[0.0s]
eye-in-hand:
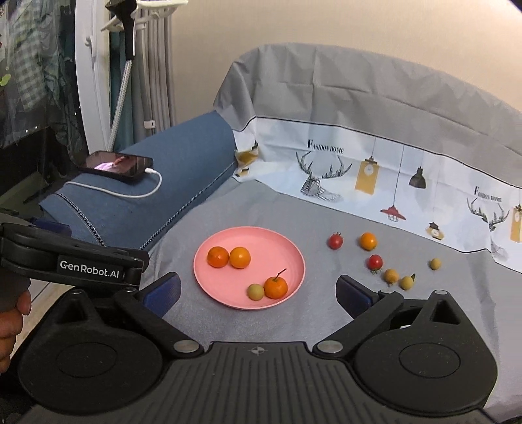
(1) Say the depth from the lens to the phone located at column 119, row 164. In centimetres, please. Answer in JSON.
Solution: {"value_cm": 40.5}
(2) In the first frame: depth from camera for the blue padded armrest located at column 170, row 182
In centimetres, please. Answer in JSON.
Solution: {"value_cm": 47.4}
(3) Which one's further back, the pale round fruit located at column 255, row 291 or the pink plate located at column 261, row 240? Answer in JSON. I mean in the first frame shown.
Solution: {"value": "pink plate"}
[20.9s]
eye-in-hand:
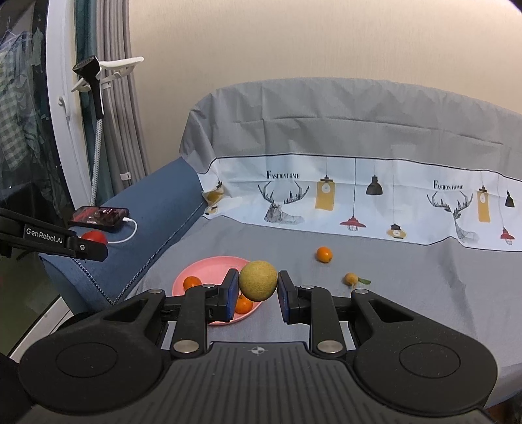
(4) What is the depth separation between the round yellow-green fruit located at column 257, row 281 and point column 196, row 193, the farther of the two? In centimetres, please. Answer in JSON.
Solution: {"value_cm": 65.5}
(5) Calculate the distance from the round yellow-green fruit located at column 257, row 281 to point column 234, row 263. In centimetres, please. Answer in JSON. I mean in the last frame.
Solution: {"value_cm": 44.1}
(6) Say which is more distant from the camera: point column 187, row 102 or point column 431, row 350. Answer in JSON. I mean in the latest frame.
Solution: {"value": "point column 187, row 102"}
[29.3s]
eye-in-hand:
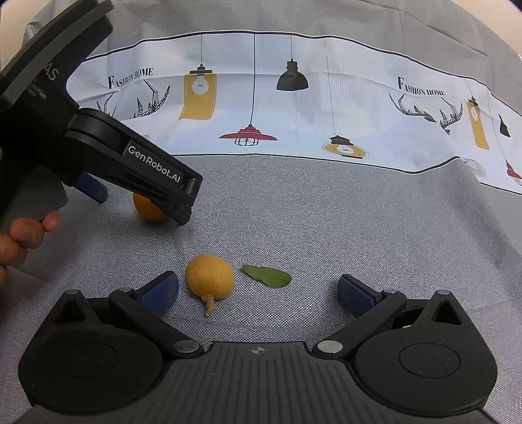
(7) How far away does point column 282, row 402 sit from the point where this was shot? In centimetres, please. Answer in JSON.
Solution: {"value_cm": 3.9}
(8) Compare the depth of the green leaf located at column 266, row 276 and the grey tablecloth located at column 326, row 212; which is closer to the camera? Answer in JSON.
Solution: {"value": "green leaf"}
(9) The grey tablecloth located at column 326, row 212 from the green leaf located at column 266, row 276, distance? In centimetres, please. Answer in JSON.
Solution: {"value_cm": 8.6}
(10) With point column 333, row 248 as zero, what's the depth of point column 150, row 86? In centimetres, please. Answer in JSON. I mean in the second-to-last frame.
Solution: {"value_cm": 38.5}
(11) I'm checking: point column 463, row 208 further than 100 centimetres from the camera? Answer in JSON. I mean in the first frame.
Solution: {"value": false}
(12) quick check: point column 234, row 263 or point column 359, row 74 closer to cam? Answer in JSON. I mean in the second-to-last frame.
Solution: {"value": "point column 234, row 263"}
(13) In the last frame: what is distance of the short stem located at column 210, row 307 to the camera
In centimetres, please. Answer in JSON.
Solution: {"value_cm": 12.9}
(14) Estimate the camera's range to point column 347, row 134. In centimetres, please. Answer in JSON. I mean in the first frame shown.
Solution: {"value_cm": 68.7}
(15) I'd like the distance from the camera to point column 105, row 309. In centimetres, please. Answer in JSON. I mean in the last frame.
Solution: {"value_cm": 7.6}
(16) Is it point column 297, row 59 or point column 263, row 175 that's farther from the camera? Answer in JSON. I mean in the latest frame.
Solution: {"value": "point column 297, row 59"}
